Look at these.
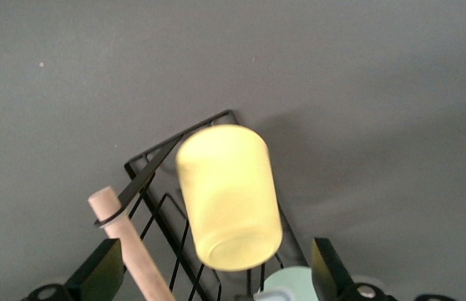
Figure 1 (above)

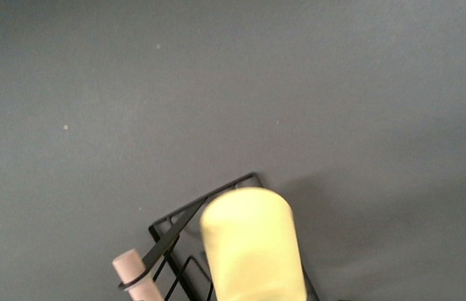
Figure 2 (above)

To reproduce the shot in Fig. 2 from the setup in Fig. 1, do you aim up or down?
up
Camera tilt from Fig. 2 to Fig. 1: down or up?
down
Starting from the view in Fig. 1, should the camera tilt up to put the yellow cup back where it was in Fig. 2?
yes
